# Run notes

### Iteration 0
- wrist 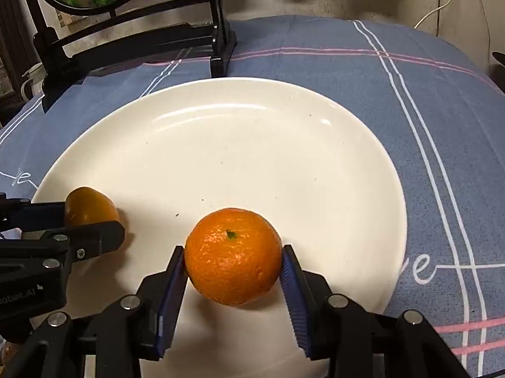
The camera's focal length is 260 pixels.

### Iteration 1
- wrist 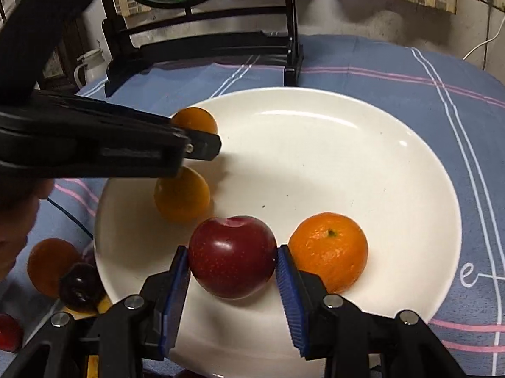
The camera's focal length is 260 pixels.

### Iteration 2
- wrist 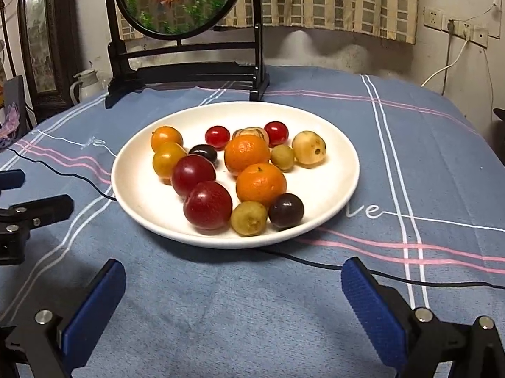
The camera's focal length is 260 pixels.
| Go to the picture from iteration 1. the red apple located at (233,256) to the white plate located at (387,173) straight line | 0.15 m |
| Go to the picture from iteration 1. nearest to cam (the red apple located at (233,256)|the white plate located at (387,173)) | the red apple |
